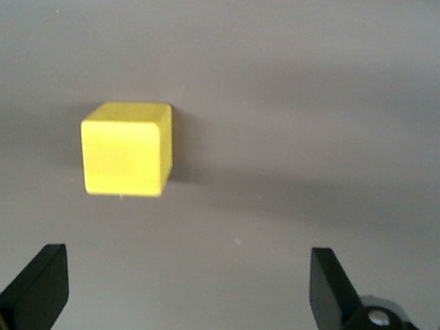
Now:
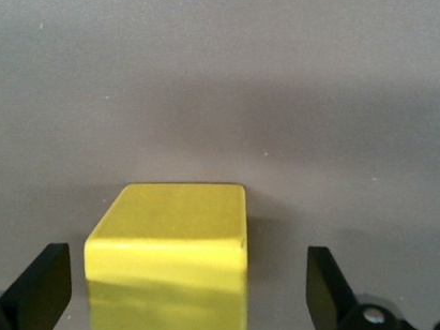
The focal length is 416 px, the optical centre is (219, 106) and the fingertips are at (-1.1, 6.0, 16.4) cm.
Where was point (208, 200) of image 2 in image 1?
[147, 109]
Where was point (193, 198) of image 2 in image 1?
[139, 108]
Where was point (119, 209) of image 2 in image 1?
[99, 111]
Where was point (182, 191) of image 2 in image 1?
[134, 105]
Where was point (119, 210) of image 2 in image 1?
[99, 111]
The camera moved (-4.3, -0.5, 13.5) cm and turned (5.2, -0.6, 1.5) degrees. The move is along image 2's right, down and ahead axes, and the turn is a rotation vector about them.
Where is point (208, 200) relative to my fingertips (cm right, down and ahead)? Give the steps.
Same point in image 1: (147, 109)
Lens distortion: small
Without the rotation = (147, 109) rotated by (-5.2, 0.6, -1.5) degrees = (152, 149)
Shift in x = 152 - 208 = -56 px
Pixels from centre = 152 - 219 = -67 px
Depth = (focal length · move right - pixels from centre · move ahead) / shift = (416 · (-4.3) - (-67) · 13.5) / (-56) = (-1788.8 - (-904.5)) / (-56) = -884.3 / (-56) = 15.8 cm
Right of the camera = (x - centre x) · depth / focal length = (208 - 219) · 15.8 / 416 = -0.4 cm
Down from the camera = (y - centre y) · depth / focal length = (200 - 106) · 15.8 / 416 = 3.6 cm
Offset = (right, down, depth) - fingertips = (-0.4, 3.6, 15.8) - (-1.1, 6.0, 16.4) = (0.7, -2.4, -0.6) cm
If I closed now, would that point be between the fingertips? no
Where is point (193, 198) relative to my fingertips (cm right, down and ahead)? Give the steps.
Same point in image 1: (139, 108)
Lens distortion: small
Without the rotation = (139, 108) rotated by (-5.2, 0.6, -1.5) degrees = (144, 148)
Shift in y = 148 - 198 = -50 px
Pixels from centre = 148 - 106 = 42 px
Depth = (focal length · move down - pixels from centre · move ahead) / shift = (416 · (-0.5) - 42 · 13.5) / (-50) = (-208 - 567) / (-50) = -775 / (-50) = 15.5 cm
Right of the camera = (x - centre x) · depth / focal length = (193 - 219) · 15.5 / 416 = -1.0 cm
Down from the camera = (y - centre y) · depth / focal length = (198 - 106) · 15.5 / 416 = 3.4 cm
Offset = (right, down, depth) - fingertips = (-1.0, 3.4, 15.5) - (-1.1, 6.0, 16.4) = (0.1, -2.6, -0.9) cm
If I closed now, would that point be between the fingertips? no
